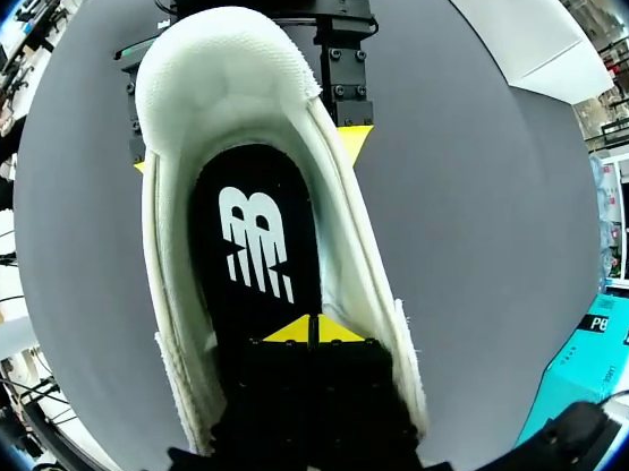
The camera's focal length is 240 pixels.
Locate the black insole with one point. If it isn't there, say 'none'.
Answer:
(254, 233)
